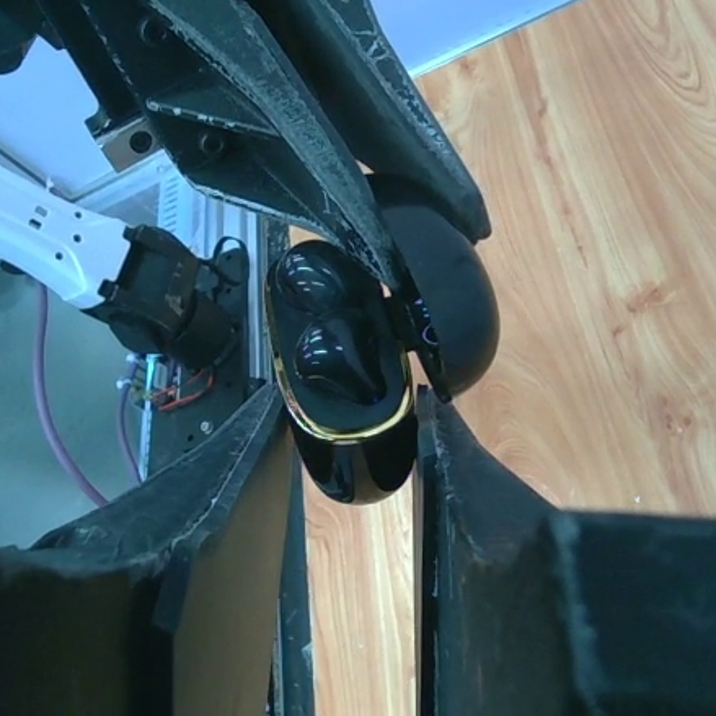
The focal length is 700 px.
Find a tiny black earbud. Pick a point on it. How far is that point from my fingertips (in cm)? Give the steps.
Where the fingertips would meet: at (343, 405), depth ≈ 14.9 cm
Tiny black earbud: at (336, 344), depth ≈ 12.0 cm
Forward = object depth - fingertip depth = 12.0 - 14.9 = -2.9 cm
Right of the fingertips ≈ 0.0 cm
Down from the fingertips ≈ -1.4 cm
Distance = √(forward² + right² + down²) = √((-2.9)² + 0.0² + (-1.4)²) = 3.2 cm
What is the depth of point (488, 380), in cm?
51.6
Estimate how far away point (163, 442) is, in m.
0.63
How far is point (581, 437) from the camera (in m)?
0.47
